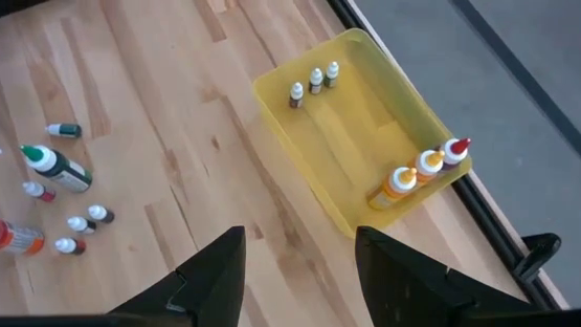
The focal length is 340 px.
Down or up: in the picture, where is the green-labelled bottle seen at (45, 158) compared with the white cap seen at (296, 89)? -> down
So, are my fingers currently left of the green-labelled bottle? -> nope
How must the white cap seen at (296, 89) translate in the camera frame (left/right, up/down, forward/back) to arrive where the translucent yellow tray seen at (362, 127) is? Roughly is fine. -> 0.10 metres to the right, then 0.05 metres down, then 0.03 metres forward
